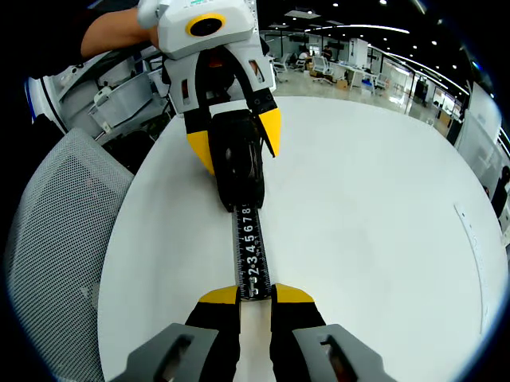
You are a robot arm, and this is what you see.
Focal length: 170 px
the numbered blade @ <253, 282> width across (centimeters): 2.3
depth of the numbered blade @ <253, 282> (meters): 0.117
